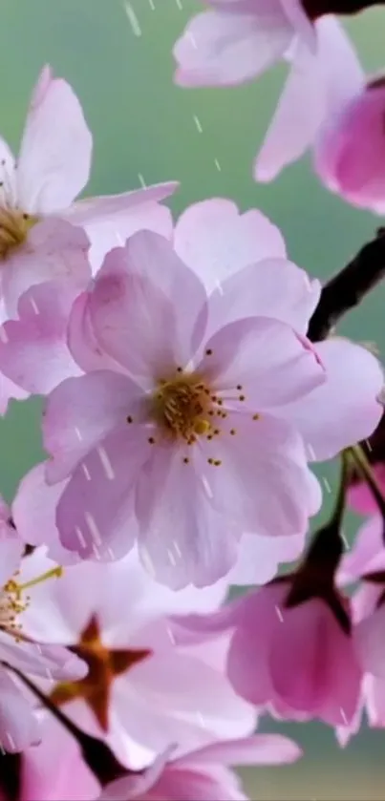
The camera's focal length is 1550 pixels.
Of the brown star-shaped shape near (96, 672) and the veined petal near (260, 364), nearest the camera position is the veined petal.
From the pink flower at bottom near (287, 655) to the brown star-shaped shape near (96, 672) it is 2.9 cm.
The image puts the pink petal near (310, 97) at a depth of 15.4 cm.
Out of the pink cherry blossom near (172, 438) and the large pink blossom near (135, 658), closest to the camera is the pink cherry blossom.
